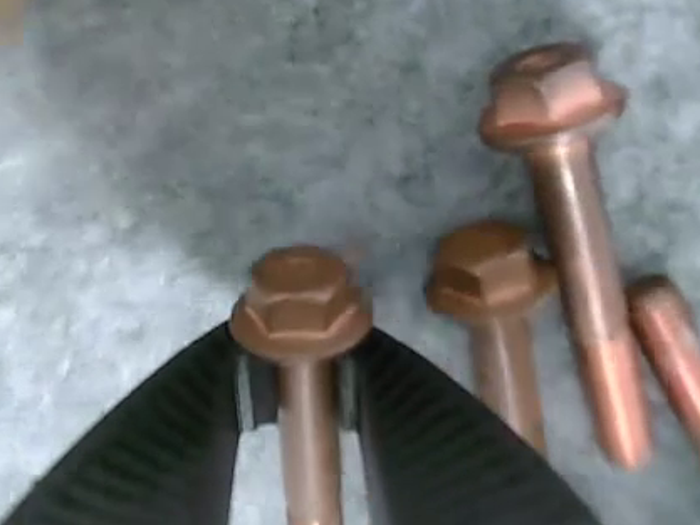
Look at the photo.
(1) Which one is farther, camera-wise: the surface at x=311, y=166 or the surface at x=600, y=86?
Solution: Farther: the surface at x=311, y=166
(2) how far away is the copper bolt at x=297, y=302 from the camera in this shot
Solution: Close to 105 millimeters.
(3) How far into the scene is the surface at x=123, y=203, counting from the camera?
Solution: 125 millimeters, roughly.
(4) Depth to the surface at x=167, y=247, please.
Solution: Estimated at 128 millimeters.
(5) Distance of the surface at x=214, y=153 from the lens?
Solution: 121 millimeters, roughly.
